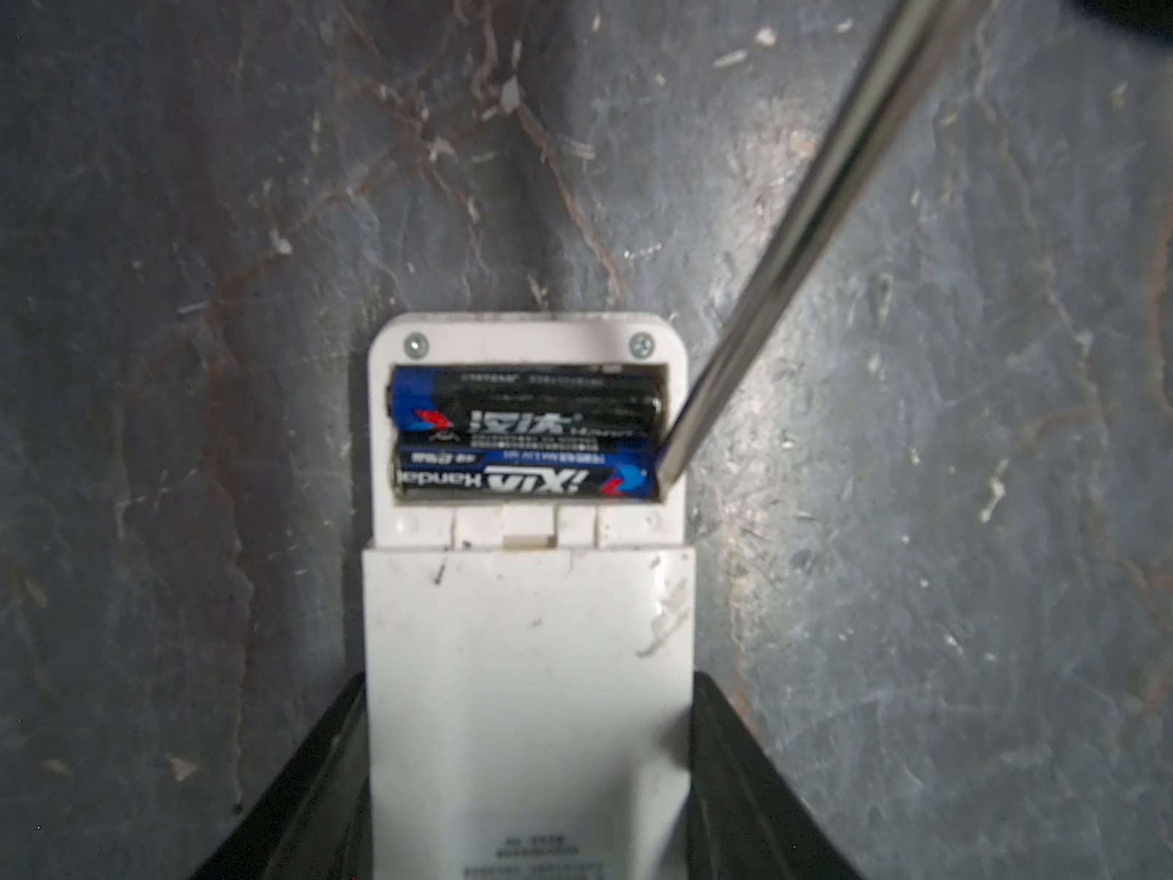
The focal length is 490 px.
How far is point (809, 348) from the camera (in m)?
0.094
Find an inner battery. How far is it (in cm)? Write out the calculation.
Position in the image: (498, 429)
Endpoints: (526, 366), (526, 493)
Size in the image = 493 − 366 = 127 px
Real size ≈ 1.9 cm
Depth = focal length × real size / size in the image = 490 × 1.9 / 127 = 7.3 cm
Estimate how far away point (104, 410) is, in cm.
9.2
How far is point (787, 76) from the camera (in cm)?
9.0
